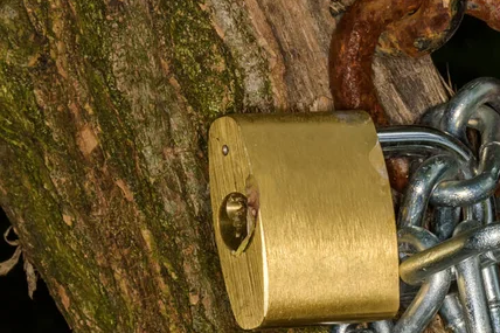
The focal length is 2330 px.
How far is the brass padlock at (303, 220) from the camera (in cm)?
53.6
